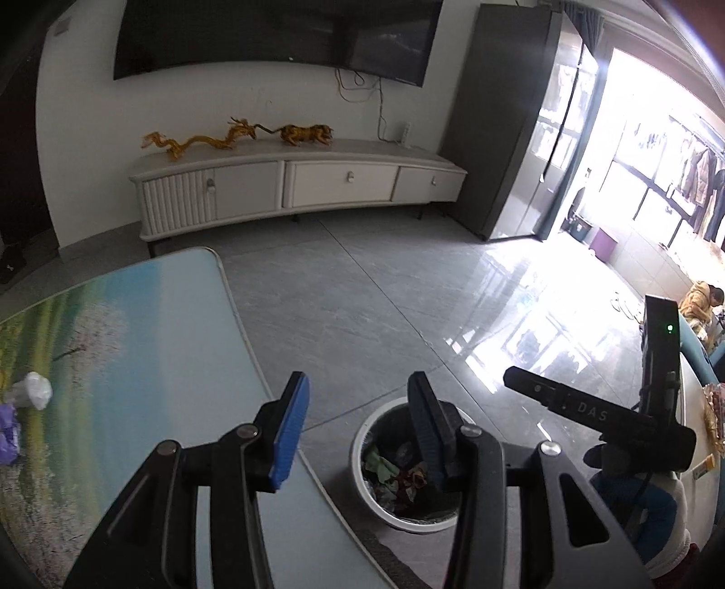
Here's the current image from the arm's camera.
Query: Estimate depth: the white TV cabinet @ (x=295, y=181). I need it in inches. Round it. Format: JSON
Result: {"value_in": 43}
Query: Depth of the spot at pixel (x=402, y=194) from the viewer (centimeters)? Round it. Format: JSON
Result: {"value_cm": 146}
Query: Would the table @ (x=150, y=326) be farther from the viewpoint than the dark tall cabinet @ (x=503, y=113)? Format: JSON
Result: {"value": false}
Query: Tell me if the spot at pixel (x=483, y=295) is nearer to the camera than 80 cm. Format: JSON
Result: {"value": false}
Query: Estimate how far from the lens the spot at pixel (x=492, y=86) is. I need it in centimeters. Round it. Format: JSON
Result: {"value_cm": 119}
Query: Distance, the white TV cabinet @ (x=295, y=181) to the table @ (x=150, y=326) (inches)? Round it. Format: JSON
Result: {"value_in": 40}
